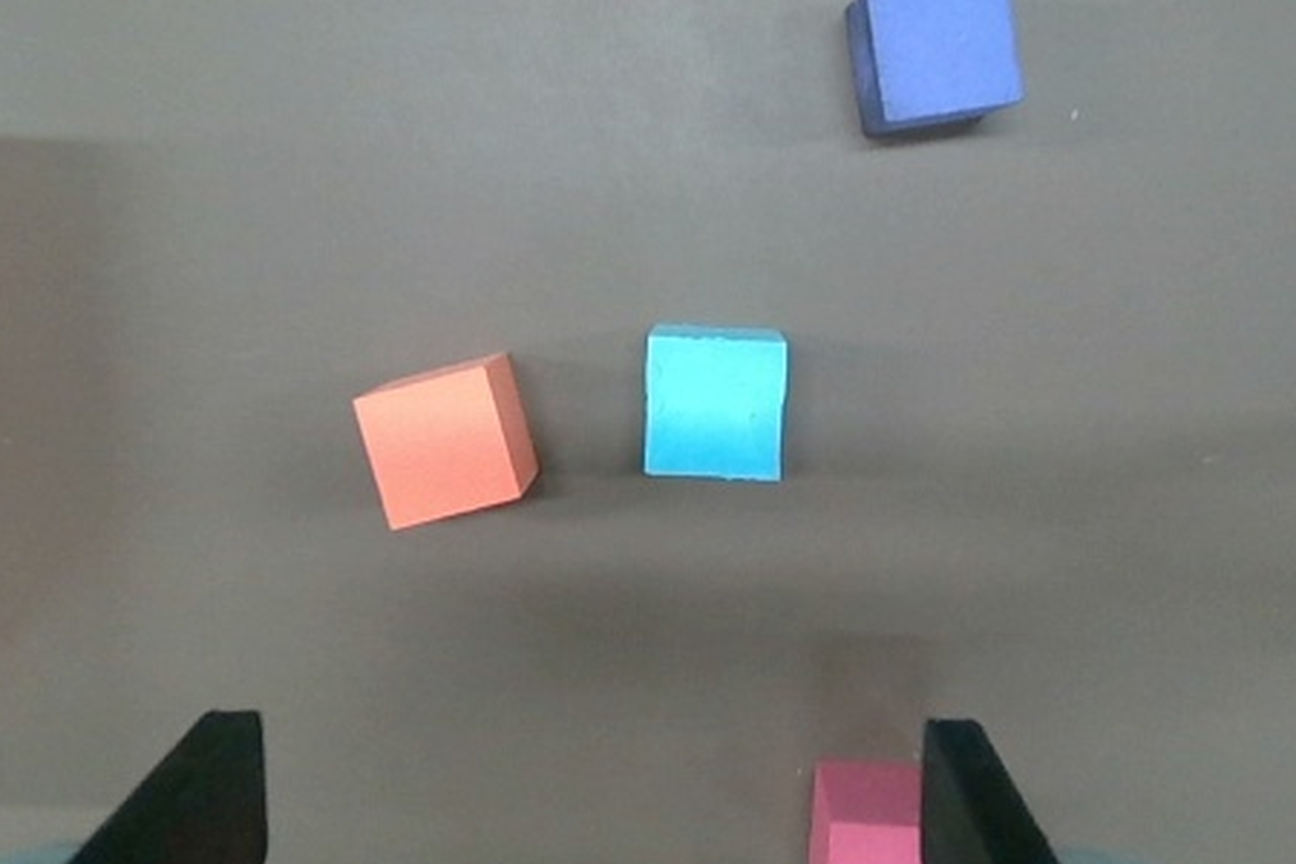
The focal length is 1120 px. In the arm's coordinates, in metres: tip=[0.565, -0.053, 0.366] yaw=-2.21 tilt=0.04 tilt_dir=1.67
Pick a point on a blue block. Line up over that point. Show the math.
Blue block: at (712, 378)
Spot straight below the gripper: (666, 381)
Gap right in the image: about 0.021 m
Gap up in the image: about 0.001 m
Image right, in the arm's axes = (cos(yaw), sin(yaw)) = (cos(-2.21), sin(-2.21)) = (-0.597, -0.803)
Image up, in the arm's axes = (-sin(yaw), cos(yaw)) = (0.803, -0.597)
Move = gap right * image right + gap up * image up = 0.021 * (-0.597, -0.803) + 0.001 * (0.803, -0.597) = (-0.012, -0.017) m
Target = tip + move = (0.565, -0.053) + (-0.012, -0.017) = (0.553, -0.070) m
Distance to move = sqrt((-0.012)^2 + (-0.017)^2) = 0.021 m
Already lined up (within 0.02 m)? 0.021 >= 0.02, so no
